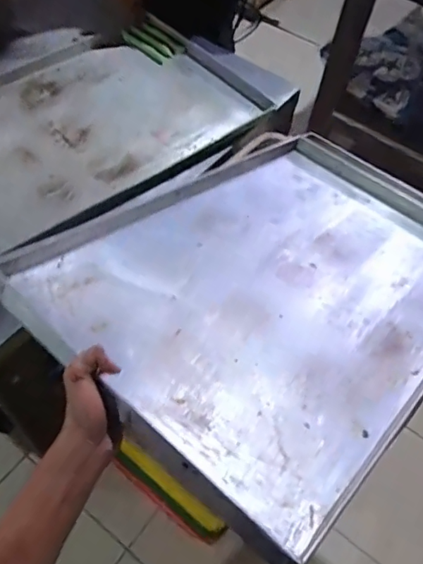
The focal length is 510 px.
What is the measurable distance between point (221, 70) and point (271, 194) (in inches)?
16.36

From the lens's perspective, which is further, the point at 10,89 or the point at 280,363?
the point at 10,89

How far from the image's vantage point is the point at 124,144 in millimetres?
1012

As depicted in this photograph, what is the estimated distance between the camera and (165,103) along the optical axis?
1085 mm

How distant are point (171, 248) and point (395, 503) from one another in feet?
3.513

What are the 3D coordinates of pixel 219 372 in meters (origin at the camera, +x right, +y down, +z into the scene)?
(0.009, 0.103, 0.581)

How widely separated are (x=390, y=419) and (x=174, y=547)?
39.21 inches

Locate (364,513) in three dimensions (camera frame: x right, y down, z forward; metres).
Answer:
(0.403, 0.615, 1.372)

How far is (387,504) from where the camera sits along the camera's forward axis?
54.48 inches

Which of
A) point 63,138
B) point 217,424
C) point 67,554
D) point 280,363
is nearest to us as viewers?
point 217,424

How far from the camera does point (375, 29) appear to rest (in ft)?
7.686

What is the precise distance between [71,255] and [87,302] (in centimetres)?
9.1

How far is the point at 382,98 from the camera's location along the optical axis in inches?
76.31

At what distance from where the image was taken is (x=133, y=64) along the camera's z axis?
1.140 meters

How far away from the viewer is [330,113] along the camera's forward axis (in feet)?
6.638

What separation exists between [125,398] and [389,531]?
3.805 feet

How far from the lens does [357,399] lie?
59.3cm

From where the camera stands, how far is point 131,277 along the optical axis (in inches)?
26.19

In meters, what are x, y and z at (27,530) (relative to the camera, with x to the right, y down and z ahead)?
(-0.159, 0.214, 0.431)

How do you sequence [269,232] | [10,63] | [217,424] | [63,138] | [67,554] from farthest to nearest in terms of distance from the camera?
[67,554] → [10,63] → [63,138] → [269,232] → [217,424]

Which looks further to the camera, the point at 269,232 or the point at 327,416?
the point at 269,232

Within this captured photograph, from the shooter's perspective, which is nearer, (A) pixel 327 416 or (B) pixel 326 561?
(A) pixel 327 416

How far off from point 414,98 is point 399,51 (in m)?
0.186
